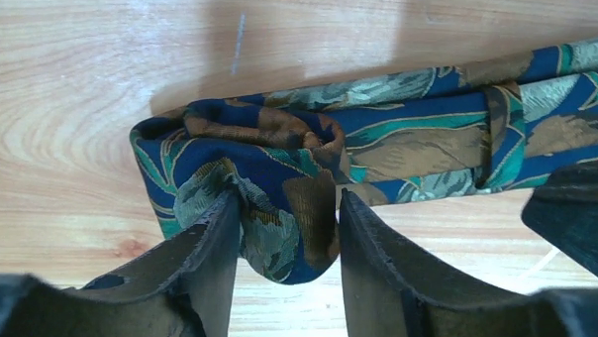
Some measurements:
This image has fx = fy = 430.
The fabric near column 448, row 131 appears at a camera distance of seventeen centimetres.
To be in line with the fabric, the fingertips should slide six centimetres to the right.
